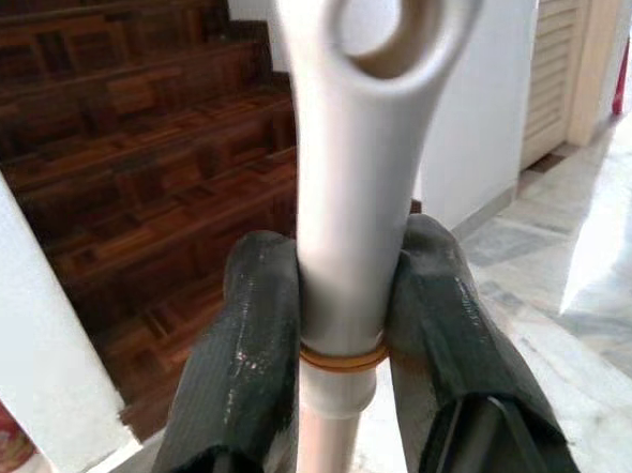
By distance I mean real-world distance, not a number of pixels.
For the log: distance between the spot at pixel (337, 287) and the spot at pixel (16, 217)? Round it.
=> Approximately 26 inches.
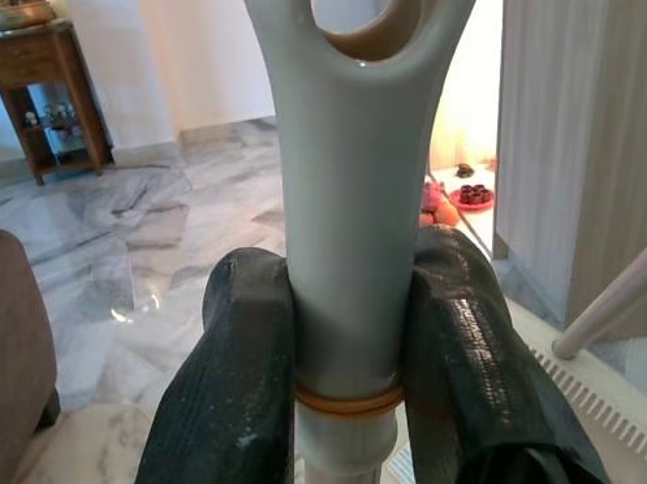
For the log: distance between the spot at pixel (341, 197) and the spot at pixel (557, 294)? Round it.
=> Approximately 46 inches.
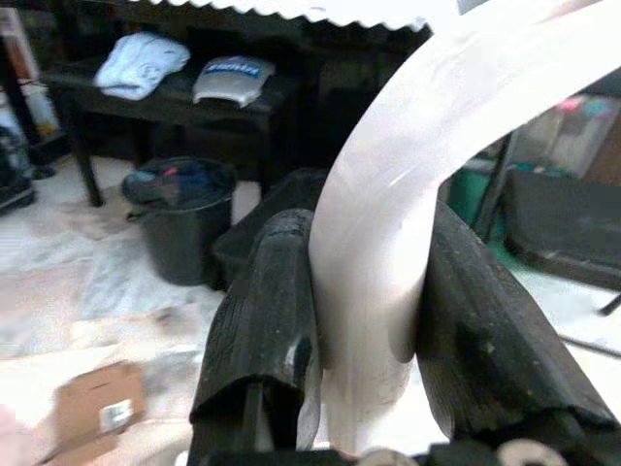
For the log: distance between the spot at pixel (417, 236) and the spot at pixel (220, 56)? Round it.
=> Approximately 46 inches.
